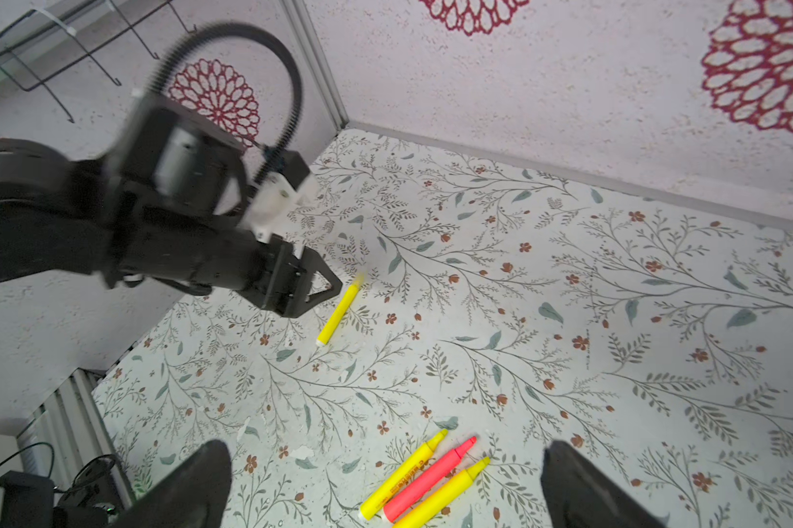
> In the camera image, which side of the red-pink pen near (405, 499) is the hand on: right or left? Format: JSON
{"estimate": "left"}
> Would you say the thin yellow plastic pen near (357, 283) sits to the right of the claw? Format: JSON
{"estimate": false}
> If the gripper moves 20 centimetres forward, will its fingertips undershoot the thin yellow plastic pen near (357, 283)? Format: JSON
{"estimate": true}
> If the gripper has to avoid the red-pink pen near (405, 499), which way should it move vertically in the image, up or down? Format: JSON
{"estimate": "up"}
